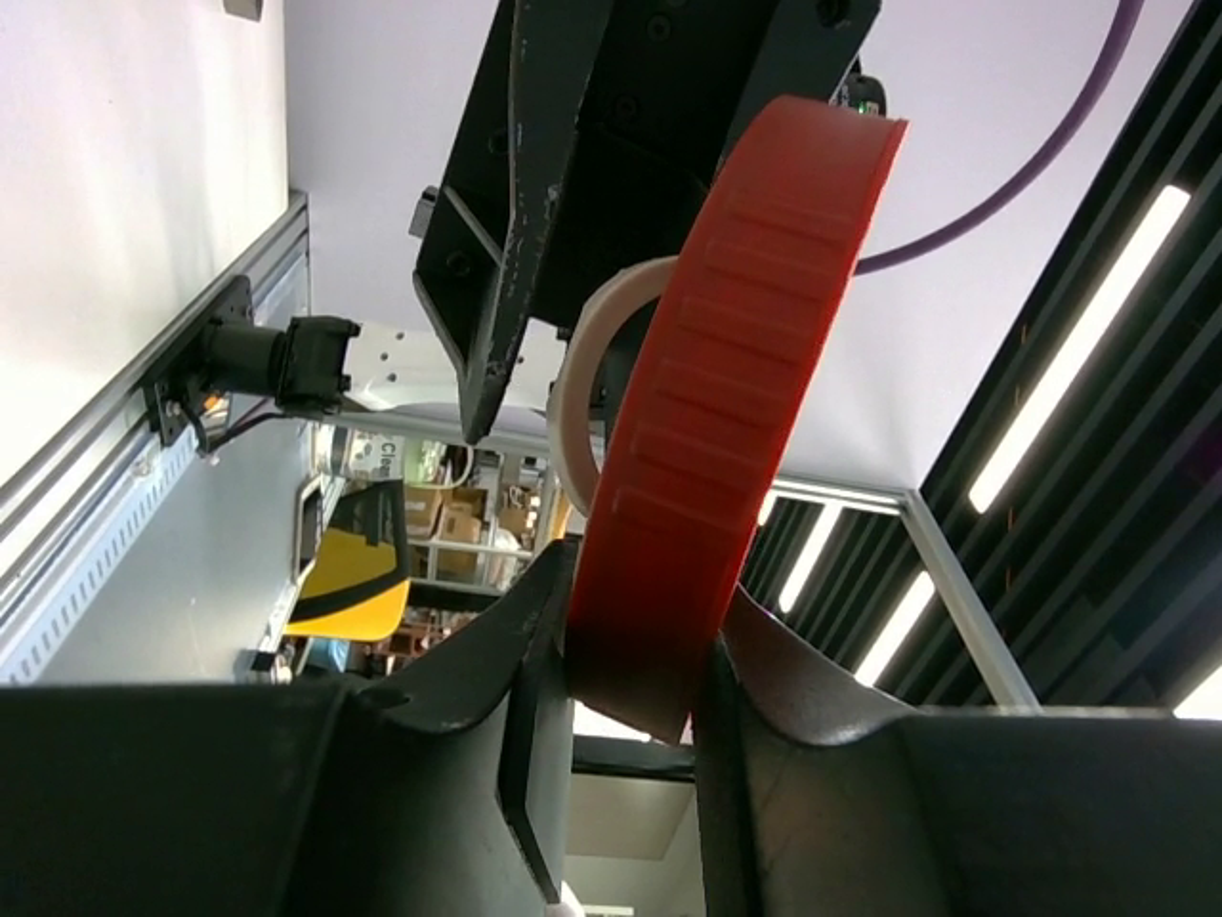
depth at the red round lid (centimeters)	9.6
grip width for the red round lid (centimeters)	2.2
